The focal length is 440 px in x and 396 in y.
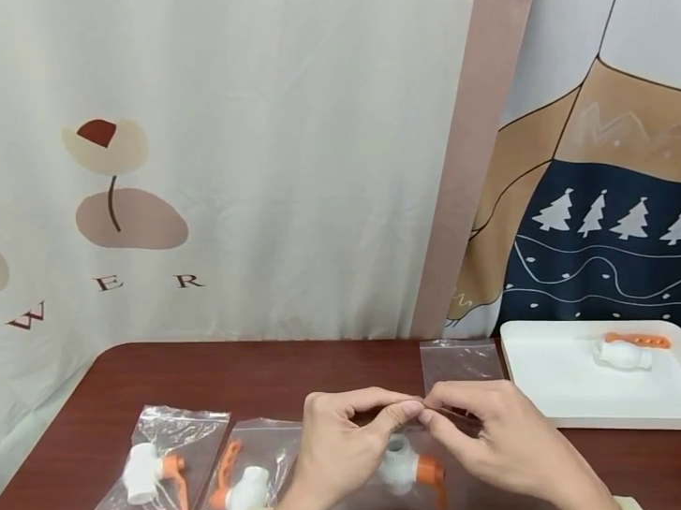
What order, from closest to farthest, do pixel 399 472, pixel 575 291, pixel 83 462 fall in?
pixel 399 472
pixel 83 462
pixel 575 291

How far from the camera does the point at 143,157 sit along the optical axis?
541mm

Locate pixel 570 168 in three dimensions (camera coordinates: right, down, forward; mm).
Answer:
(279, -116, 525)

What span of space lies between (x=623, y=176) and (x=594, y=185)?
3.3 centimetres

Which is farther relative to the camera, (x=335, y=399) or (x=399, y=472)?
(x=399, y=472)

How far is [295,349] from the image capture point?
0.738m

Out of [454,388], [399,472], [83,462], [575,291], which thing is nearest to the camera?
[454,388]

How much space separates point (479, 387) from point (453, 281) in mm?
291

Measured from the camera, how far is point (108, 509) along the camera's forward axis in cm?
50.2

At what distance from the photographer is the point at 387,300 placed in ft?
2.196

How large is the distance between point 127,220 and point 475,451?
1.702ft

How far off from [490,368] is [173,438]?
0.468 m

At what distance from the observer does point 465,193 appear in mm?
541

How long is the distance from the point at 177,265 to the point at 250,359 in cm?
20.8

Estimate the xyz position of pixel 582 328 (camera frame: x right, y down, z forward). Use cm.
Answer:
(38.4, 13.0, 67.7)

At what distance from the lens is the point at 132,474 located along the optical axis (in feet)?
1.761

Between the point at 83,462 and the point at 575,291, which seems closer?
the point at 83,462

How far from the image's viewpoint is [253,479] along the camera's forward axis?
51.9 centimetres

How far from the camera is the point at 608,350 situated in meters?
0.623

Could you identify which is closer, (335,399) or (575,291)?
(335,399)

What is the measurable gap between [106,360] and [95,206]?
32.2 centimetres

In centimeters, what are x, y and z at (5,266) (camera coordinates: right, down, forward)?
(-40.7, 1.6, 55.8)

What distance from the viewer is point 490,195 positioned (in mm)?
556
